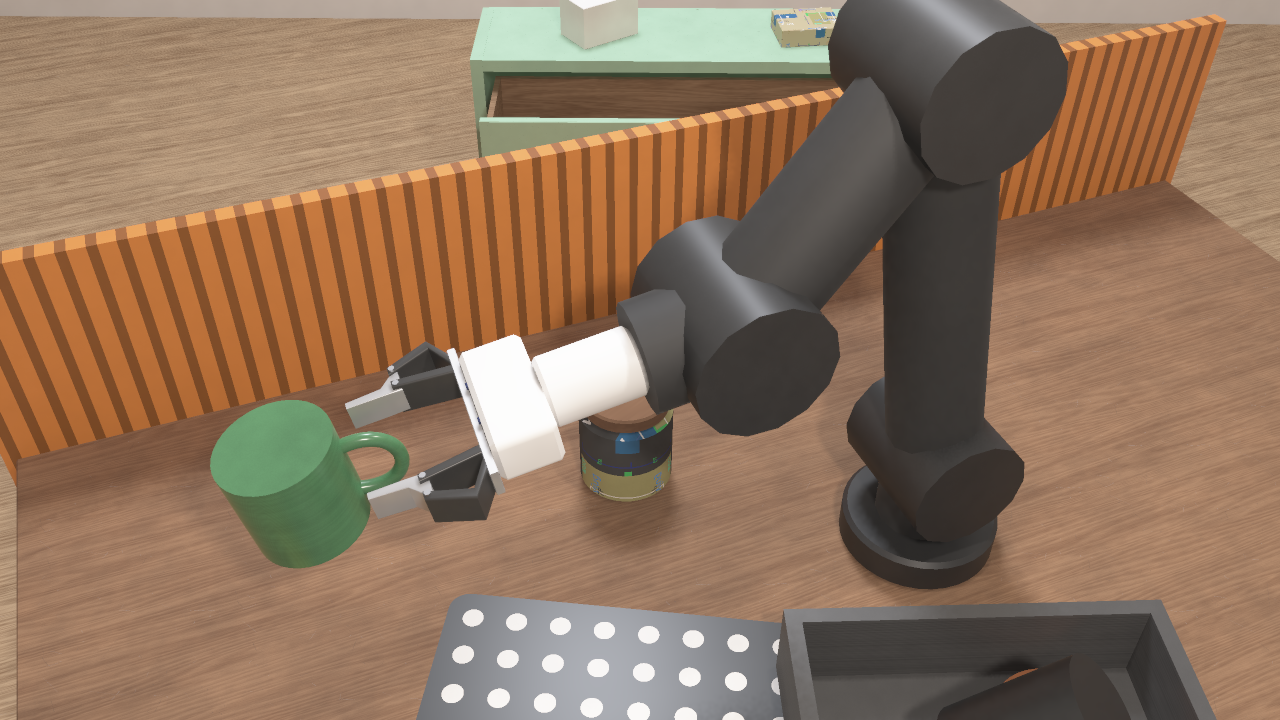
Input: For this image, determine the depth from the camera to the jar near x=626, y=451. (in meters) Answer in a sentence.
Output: The camera depth at the jar near x=626, y=451 is 1.060 meters.
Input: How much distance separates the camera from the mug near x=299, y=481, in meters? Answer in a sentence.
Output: Relative to the camera, the mug near x=299, y=481 sits at a depth of 0.717 meters.
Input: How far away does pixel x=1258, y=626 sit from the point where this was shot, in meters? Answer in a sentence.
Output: The estimated depth of pixel x=1258, y=626 from the camera is 1.004 meters.
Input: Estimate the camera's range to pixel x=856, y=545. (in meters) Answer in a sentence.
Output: In this image, the depth of pixel x=856, y=545 is roughly 1.044 meters.
